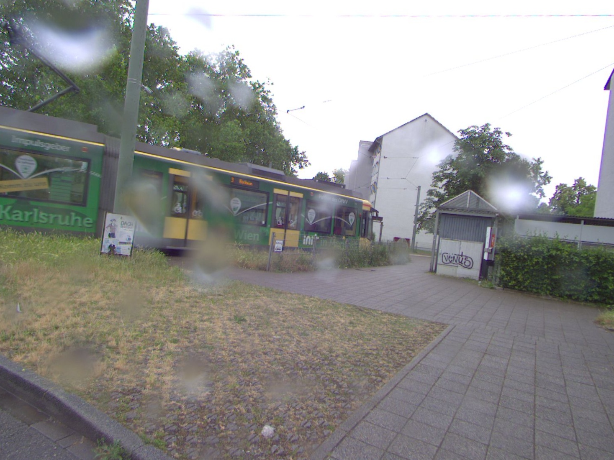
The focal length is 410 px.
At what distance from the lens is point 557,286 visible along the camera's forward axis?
1191 centimetres

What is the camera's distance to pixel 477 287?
1286 centimetres

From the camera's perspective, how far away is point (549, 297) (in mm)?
11943

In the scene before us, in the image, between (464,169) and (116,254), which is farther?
(464,169)

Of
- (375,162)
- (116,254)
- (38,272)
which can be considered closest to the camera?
(38,272)

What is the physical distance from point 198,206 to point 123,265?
5.49 meters

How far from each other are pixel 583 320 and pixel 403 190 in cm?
4703

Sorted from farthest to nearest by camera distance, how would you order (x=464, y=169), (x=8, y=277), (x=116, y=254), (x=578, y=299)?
(x=464, y=169), (x=578, y=299), (x=116, y=254), (x=8, y=277)

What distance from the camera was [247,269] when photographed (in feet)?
39.5

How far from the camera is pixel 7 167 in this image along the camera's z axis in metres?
10.3

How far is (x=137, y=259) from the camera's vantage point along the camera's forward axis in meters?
9.48

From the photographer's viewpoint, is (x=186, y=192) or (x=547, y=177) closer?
(x=186, y=192)

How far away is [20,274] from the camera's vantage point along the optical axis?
6.76 m

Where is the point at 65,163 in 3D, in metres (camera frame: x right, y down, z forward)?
(-6.50, -1.72, 11.04)

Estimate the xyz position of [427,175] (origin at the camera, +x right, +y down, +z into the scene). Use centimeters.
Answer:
(1590, -697, 5484)

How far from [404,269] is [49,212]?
13.4 metres

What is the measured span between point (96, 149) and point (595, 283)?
14.2m

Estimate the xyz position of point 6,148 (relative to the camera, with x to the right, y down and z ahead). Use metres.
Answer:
(-7.58, -1.98, 10.32)

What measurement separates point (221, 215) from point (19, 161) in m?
5.75

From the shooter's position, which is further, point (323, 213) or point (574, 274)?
point (323, 213)

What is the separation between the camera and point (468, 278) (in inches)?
608

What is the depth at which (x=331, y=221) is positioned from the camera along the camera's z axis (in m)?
17.9

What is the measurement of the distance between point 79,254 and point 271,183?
8.05m
